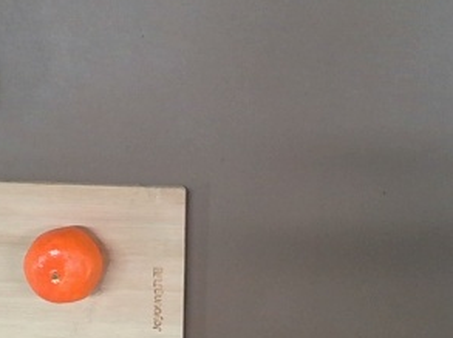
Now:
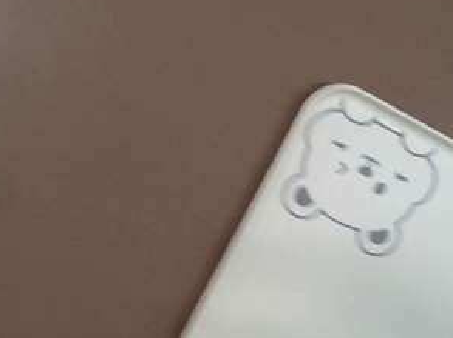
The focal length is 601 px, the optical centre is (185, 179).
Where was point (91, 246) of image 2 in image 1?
[445, 141]
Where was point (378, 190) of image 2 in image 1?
out of view
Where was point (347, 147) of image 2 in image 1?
out of view
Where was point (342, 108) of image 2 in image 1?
out of view
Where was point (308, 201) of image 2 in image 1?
out of view
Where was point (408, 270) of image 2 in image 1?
out of view
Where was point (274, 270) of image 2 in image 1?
out of view
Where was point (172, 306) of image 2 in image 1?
out of view
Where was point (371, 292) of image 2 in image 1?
out of view
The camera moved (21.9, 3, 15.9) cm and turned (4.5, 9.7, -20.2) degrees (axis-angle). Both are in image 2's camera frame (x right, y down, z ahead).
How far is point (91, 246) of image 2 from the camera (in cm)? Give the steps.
Same point in image 1: (445, 141)
Lens distortion: small
Without the rotation = (445, 141) rotated by (-4.5, -9.7, 20.2) degrees = (323, 258)
Shift in x = 323 - 91 = 232 px
Pixels from centre = 323 - 185 = 138 px
Depth = (focal length · move right - pixels from centre · move ahead) / shift = (601 · 21.9 - 138 · 15.9) / 232 = (13161.9 - 2194.2) / 232 = 10967.7 / 232 = 47.3 cm
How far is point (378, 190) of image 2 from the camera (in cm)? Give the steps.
Same point in image 1: out of view, so can't triangulate
Estimated depth ≈ 47.8 cm
